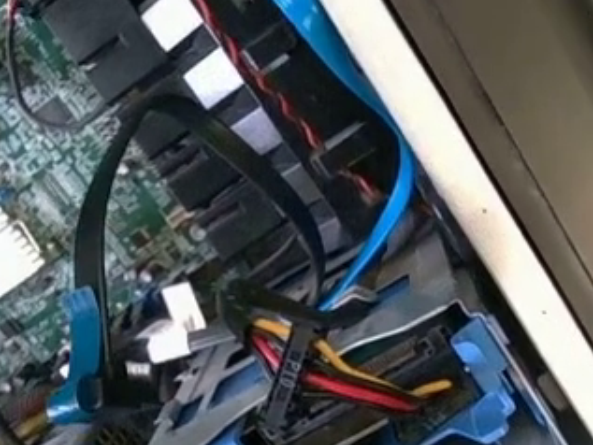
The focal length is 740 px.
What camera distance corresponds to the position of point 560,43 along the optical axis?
0.148 meters

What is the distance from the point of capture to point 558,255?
15.8 centimetres

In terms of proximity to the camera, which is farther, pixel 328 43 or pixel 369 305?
pixel 369 305

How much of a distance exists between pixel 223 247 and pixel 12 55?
12.3cm

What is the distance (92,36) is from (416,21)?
119 millimetres

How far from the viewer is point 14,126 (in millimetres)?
322

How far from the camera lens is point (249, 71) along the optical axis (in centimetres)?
22.0

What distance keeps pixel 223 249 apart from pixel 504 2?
13.0 centimetres

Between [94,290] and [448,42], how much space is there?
86 millimetres

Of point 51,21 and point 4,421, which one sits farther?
point 4,421

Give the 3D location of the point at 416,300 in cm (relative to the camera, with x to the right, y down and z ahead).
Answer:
(3.2, 2.1, 19.4)

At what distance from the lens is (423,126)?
0.155 m

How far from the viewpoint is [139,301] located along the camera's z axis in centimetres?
32.8

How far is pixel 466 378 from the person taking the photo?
17.6 cm

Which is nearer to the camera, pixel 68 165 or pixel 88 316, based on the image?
pixel 88 316

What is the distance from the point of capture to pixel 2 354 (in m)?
0.351

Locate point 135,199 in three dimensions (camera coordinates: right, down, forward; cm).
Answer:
(-6.7, -0.9, 32.4)

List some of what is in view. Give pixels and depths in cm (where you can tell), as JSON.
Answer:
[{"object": "disk", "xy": [369, 427], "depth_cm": 19.5}, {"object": "flat blue cable", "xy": [300, 15]}]
